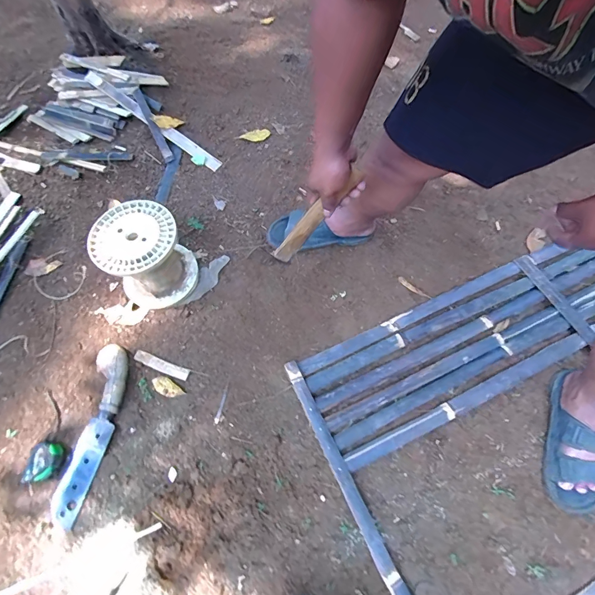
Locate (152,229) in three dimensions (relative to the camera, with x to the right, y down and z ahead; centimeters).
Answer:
(-33.1, -15.4, 88.3)

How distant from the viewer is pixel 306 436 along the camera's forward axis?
2.809 feet

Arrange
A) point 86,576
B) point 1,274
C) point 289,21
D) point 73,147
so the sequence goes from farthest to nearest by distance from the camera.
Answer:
point 289,21 > point 73,147 > point 1,274 > point 86,576

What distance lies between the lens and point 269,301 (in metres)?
1.00

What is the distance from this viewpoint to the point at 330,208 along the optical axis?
0.65 meters

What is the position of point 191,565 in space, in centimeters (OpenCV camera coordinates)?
(-20.9, 52.6, 76.2)

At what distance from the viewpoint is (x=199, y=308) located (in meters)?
1.00

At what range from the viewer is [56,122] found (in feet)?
3.86

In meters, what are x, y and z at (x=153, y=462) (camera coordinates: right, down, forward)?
(-0.313, 0.359, 0.841)

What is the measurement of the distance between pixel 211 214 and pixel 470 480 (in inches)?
36.85

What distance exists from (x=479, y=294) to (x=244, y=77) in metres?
1.04

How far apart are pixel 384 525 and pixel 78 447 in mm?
668

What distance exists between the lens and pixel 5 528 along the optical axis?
800 mm

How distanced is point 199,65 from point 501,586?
1.66 m

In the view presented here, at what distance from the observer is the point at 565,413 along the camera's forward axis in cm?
79.9

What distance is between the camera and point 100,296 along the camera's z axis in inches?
40.57

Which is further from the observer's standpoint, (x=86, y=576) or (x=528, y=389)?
(x=528, y=389)

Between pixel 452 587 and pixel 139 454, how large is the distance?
0.68 m

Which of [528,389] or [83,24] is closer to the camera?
[528,389]

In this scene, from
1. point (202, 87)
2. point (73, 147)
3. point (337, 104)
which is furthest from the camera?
point (202, 87)

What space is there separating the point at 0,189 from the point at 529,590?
5.321ft

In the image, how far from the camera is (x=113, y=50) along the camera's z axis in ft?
3.94

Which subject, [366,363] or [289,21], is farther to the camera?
[289,21]
